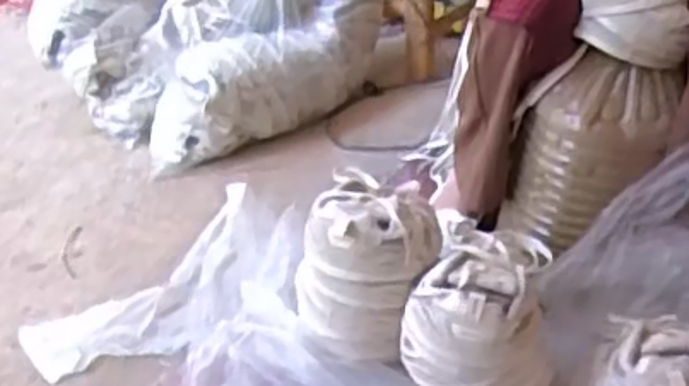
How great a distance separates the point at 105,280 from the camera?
1.386m

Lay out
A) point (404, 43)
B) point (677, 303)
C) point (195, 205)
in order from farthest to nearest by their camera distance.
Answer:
point (404, 43) → point (195, 205) → point (677, 303)

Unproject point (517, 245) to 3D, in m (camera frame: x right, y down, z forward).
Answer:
(0.190, 0.059, 1.100)

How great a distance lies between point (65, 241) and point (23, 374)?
0.923 ft

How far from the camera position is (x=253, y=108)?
5.224 ft

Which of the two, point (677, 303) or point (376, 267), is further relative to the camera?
point (677, 303)

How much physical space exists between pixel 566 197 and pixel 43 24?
956 millimetres

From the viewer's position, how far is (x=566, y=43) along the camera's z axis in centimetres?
119.1

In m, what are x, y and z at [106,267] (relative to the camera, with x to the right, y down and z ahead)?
(-0.353, 0.110, 1.401)

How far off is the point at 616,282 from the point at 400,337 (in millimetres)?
276

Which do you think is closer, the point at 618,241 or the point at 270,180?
the point at 618,241

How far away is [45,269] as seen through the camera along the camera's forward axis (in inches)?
55.21

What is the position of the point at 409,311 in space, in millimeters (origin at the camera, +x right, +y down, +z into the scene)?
(69, 129, 1057)

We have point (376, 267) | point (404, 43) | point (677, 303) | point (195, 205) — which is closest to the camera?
point (376, 267)

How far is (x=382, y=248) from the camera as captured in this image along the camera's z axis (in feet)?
3.389

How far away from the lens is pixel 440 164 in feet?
5.097

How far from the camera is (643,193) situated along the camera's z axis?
3.806ft

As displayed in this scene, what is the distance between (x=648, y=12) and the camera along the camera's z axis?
1.136 m

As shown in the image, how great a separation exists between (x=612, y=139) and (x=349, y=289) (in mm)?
371

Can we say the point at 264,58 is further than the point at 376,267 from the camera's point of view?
Yes

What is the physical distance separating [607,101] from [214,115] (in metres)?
0.651

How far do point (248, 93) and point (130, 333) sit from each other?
49.9 centimetres

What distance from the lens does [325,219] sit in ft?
3.415
